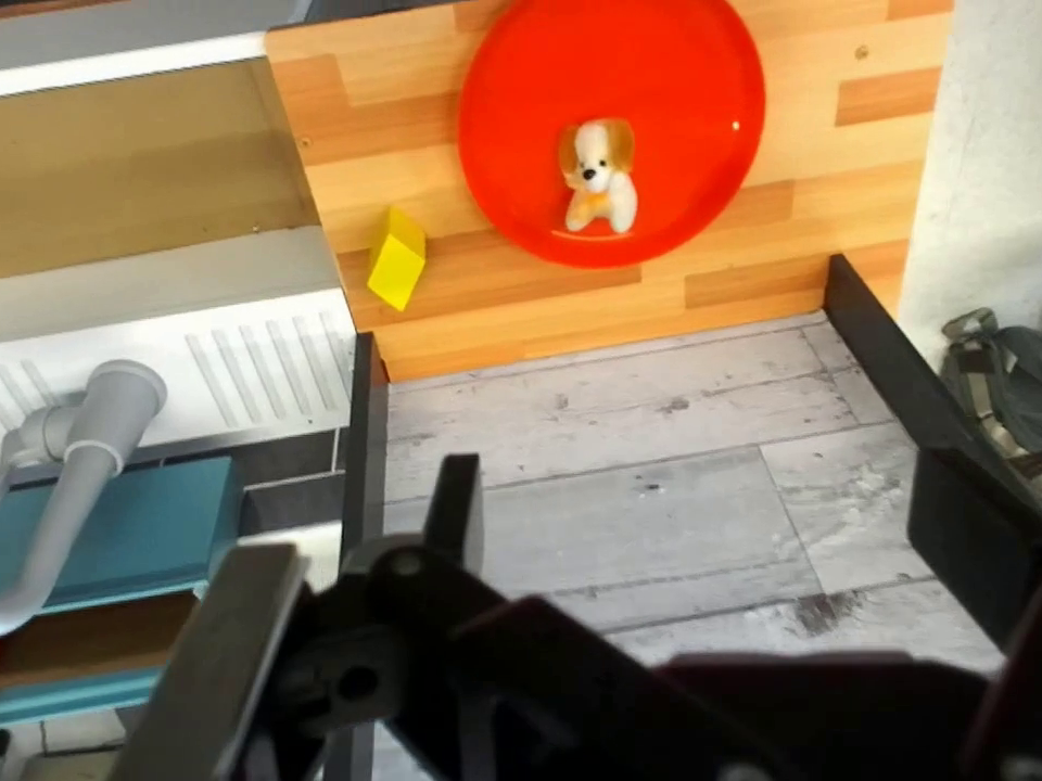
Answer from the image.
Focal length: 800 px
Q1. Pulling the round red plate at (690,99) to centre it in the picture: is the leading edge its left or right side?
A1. Left

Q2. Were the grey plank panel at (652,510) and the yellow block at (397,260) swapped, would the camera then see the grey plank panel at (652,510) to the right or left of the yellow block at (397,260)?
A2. Left

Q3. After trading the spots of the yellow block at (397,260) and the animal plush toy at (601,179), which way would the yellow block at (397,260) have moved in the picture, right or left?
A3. Right

